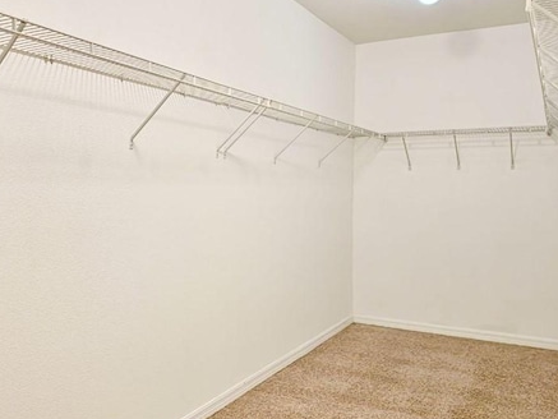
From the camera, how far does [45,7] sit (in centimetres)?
188

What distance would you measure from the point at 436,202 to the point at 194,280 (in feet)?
8.34

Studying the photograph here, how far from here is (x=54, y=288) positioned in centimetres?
193

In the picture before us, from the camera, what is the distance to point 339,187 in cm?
456

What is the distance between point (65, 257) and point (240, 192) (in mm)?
1292

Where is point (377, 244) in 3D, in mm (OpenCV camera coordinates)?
(817, 294, 4803)

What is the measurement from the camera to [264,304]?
340 cm

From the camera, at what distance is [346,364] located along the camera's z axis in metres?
3.71

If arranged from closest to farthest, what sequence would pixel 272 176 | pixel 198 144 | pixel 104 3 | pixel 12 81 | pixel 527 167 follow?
1. pixel 12 81
2. pixel 104 3
3. pixel 198 144
4. pixel 272 176
5. pixel 527 167

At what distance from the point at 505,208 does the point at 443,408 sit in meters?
1.91

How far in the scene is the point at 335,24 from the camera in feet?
13.9

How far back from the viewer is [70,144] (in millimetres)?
1993

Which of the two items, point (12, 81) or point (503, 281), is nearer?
point (12, 81)

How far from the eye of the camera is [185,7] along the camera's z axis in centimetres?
263

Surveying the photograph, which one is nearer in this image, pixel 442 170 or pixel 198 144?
pixel 198 144

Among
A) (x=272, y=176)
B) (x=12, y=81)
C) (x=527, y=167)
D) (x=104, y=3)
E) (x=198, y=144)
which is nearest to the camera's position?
(x=12, y=81)

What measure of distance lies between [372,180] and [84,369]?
10.6 ft

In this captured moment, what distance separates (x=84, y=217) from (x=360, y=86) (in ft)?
10.7

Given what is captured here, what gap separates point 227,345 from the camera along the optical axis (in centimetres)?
302

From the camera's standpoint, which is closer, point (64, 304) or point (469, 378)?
point (64, 304)

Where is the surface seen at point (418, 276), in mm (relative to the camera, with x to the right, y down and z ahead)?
(1121, 543, 4674)

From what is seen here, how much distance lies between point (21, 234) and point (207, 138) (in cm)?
120

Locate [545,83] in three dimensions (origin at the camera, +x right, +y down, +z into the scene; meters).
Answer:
(0.97, -0.46, 2.13)
